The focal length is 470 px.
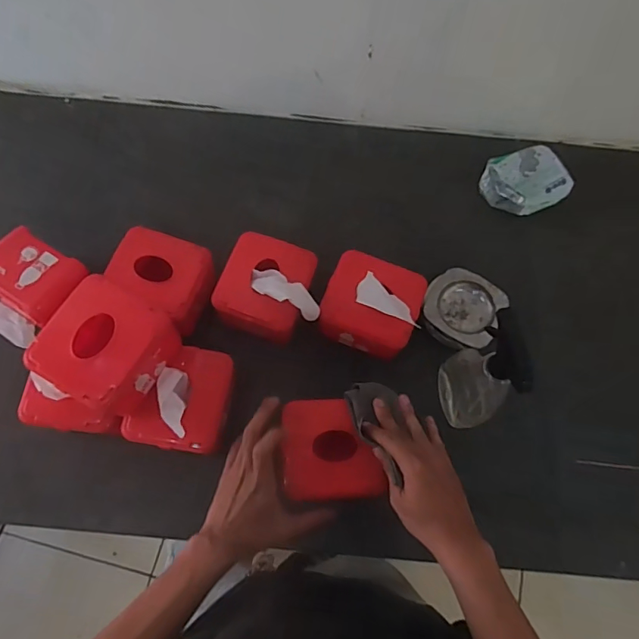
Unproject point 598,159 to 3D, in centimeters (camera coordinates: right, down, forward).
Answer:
(48.7, -28.0, 83.7)

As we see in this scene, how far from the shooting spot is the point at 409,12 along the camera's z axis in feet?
2.303

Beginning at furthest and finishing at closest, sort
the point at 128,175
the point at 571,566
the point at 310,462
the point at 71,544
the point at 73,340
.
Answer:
1. the point at 71,544
2. the point at 128,175
3. the point at 571,566
4. the point at 310,462
5. the point at 73,340

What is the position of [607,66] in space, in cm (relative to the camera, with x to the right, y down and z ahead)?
(44.8, -39.4, 74.7)

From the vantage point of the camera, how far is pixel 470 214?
2.614ft

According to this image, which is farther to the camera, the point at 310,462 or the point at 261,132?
the point at 261,132

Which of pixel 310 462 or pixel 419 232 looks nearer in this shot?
pixel 310 462

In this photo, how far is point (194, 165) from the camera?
787 millimetres

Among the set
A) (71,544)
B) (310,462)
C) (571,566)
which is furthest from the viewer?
(71,544)

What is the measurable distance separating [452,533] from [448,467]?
0.072 metres

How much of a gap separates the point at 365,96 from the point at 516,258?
0.370m

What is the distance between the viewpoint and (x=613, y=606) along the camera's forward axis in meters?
1.179

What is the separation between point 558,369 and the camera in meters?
0.728

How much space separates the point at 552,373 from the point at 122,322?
0.619m

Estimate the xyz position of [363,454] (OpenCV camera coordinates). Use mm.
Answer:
(53, 164, 574)

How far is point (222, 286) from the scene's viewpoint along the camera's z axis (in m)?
0.645

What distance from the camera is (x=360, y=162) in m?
0.803

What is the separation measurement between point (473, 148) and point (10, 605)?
155.1 cm

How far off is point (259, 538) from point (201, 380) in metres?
0.198

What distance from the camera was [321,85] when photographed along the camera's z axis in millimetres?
800

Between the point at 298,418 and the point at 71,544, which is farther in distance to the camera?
the point at 71,544

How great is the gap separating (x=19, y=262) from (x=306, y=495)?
1.533 feet

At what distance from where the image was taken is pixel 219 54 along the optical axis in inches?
32.65
